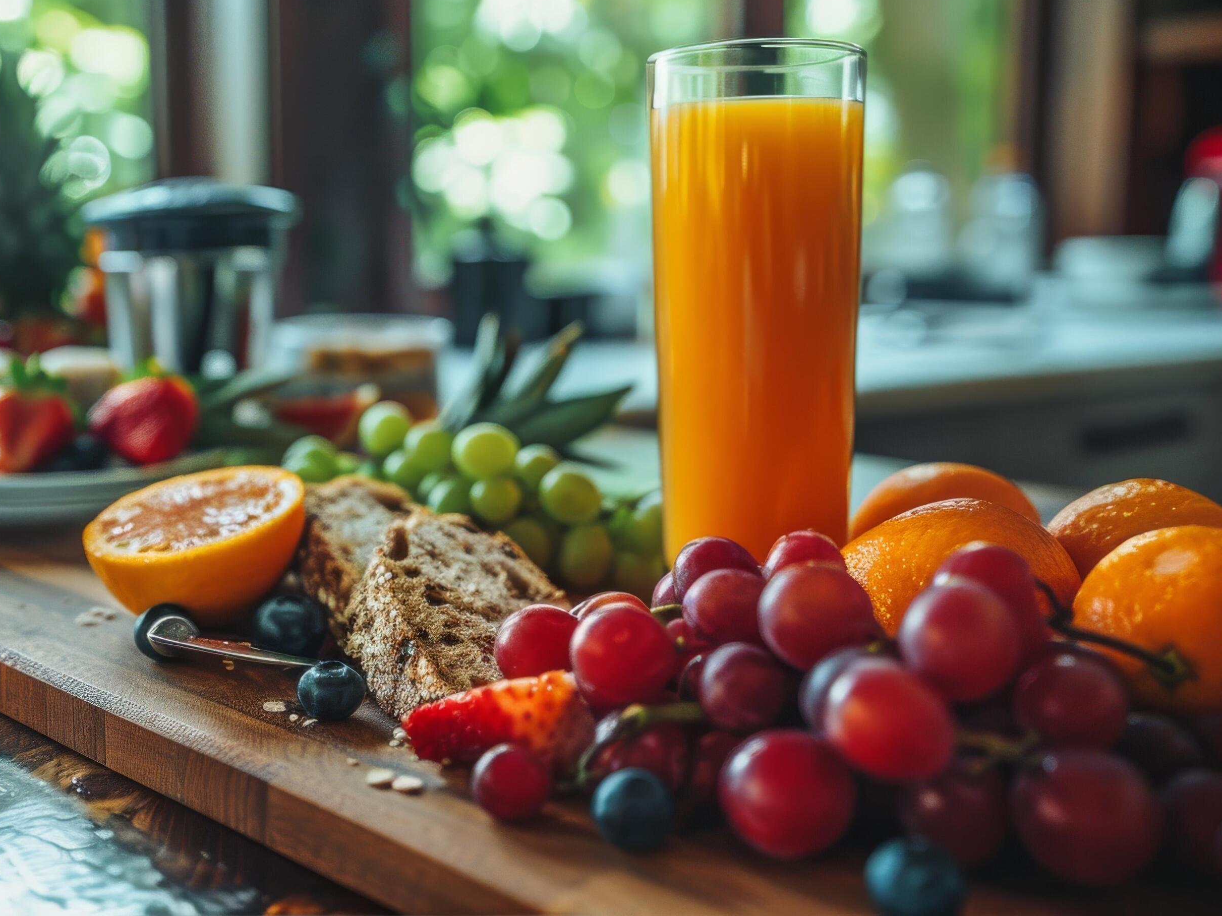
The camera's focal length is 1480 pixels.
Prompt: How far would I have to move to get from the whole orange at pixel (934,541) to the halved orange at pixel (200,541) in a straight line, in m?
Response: 0.238 m

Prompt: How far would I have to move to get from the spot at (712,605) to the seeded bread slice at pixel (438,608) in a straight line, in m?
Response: 0.111 m

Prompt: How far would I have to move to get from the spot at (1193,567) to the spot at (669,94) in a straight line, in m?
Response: 0.242 m

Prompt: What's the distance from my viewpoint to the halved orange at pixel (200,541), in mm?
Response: 504 mm

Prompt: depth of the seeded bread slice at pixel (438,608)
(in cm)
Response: 47.1 cm

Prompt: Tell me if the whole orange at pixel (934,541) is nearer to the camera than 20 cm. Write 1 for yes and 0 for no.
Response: 0

